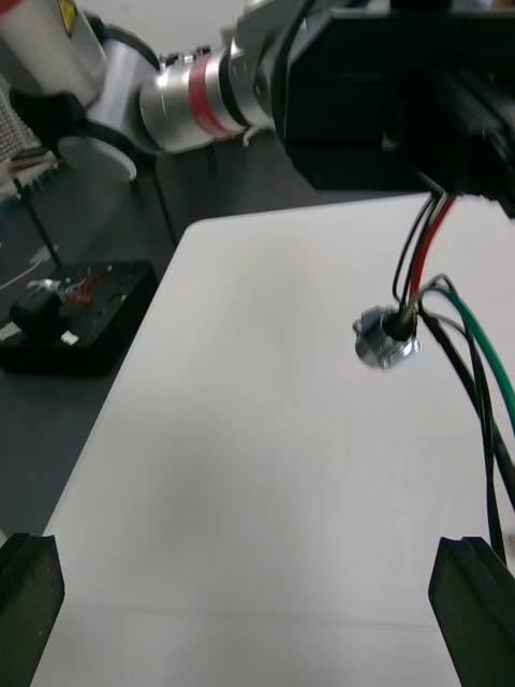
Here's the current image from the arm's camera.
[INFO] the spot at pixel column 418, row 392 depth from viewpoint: 546 mm
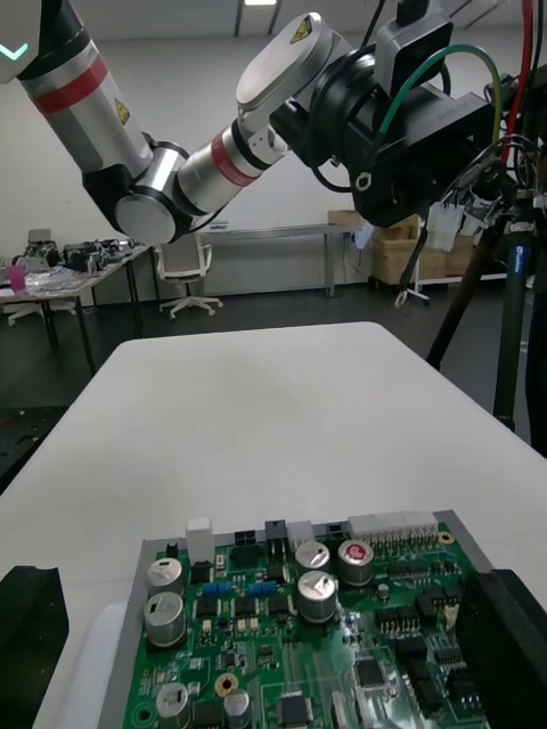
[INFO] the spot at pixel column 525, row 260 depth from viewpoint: 964 mm
